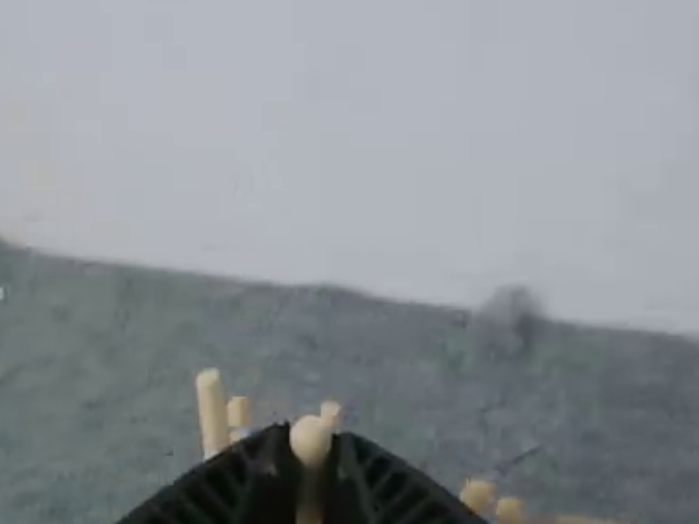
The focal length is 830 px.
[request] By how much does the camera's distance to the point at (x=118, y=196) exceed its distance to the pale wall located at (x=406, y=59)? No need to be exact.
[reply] by 162 millimetres
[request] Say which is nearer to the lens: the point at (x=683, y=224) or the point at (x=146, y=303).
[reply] Should be the point at (x=683, y=224).
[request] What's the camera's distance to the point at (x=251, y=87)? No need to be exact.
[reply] I'd estimate 485 millimetres.
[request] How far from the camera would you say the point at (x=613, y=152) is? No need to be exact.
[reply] 416 millimetres.
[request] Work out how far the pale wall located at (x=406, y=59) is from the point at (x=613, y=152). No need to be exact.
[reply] About 115 millimetres, straight-line.
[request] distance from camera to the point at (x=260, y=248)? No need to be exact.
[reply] 569 millimetres.
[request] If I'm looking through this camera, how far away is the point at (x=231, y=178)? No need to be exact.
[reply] The depth is 538 millimetres.
